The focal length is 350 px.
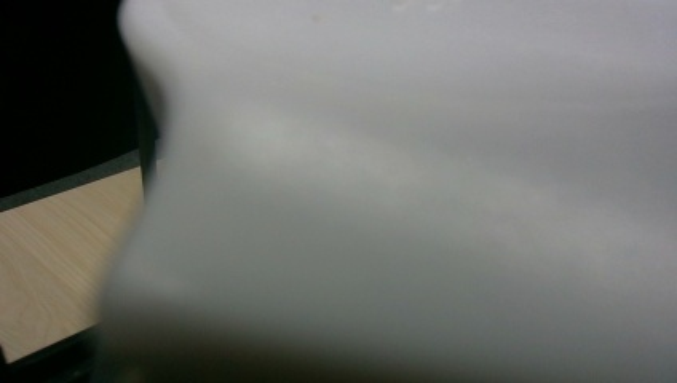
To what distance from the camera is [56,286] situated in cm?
34.2

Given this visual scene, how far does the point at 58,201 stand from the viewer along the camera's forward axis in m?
0.447

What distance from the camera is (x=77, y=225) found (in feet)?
1.369

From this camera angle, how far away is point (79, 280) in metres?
0.354

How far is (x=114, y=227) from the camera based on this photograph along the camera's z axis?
42.7cm

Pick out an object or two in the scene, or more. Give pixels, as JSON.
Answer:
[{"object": "white container", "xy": [414, 192]}]

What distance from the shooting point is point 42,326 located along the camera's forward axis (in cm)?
30.6

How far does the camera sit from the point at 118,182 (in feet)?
1.667

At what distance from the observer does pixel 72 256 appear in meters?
0.378
